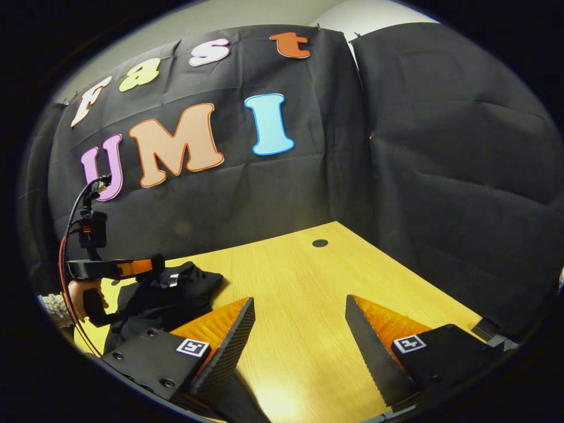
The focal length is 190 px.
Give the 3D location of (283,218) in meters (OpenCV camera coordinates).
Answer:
(0.006, 0.031, 0.771)

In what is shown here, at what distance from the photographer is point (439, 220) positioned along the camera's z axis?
58.2 centimetres

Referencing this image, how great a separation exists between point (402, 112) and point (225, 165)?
77.1 centimetres

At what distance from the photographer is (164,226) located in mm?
670

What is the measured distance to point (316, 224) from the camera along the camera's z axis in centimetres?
81.0

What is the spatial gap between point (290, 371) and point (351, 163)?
85.4cm

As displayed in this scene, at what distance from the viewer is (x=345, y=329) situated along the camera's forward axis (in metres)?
0.263

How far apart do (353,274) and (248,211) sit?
1.544 ft

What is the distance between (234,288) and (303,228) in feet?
1.441

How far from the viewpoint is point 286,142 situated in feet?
2.338

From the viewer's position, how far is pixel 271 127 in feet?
2.259

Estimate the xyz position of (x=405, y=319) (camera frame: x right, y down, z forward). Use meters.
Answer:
(0.076, 0.074, 0.083)

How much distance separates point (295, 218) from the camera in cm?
78.2

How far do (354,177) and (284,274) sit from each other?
0.594 meters

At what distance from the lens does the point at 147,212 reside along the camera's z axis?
641mm

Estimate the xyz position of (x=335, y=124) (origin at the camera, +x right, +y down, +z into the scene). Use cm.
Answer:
(22.4, -43.4, 74.5)

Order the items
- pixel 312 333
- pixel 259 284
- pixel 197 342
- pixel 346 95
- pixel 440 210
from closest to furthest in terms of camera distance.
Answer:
pixel 197 342, pixel 312 333, pixel 259 284, pixel 440 210, pixel 346 95

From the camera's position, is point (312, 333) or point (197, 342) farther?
point (312, 333)

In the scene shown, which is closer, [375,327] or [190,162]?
[375,327]

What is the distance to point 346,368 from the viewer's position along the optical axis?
0.589ft

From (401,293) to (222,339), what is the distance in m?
0.375

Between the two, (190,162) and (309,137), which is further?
(309,137)

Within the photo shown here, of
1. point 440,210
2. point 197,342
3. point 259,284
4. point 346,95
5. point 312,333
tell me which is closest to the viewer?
point 197,342
